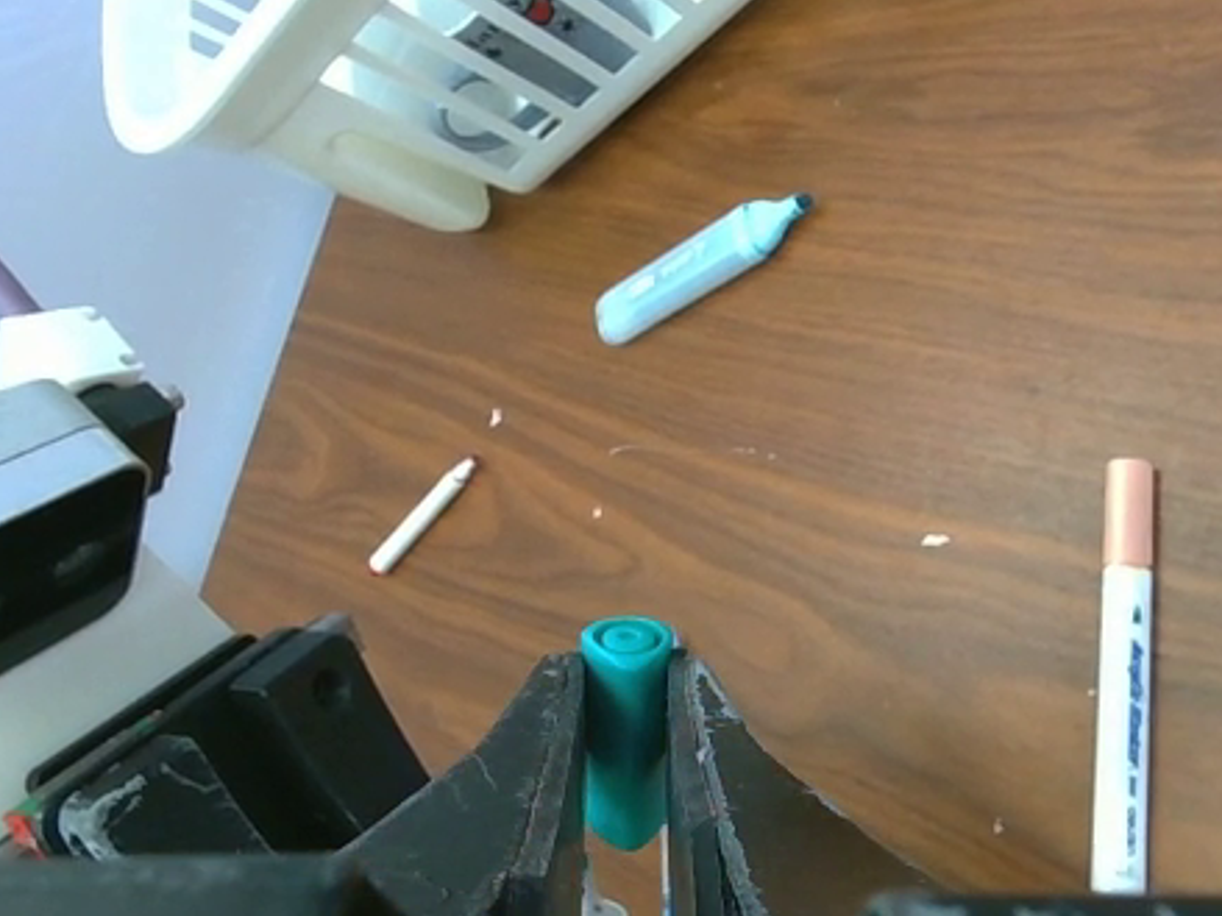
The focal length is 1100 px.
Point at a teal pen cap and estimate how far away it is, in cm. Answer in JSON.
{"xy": [624, 650], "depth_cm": 14.0}
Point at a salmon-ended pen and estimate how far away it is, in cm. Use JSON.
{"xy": [1125, 627], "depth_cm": 28.9}
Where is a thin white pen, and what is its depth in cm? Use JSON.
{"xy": [443, 491], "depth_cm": 50.6}
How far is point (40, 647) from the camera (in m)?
0.180
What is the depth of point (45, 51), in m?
0.559
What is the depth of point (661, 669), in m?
0.139
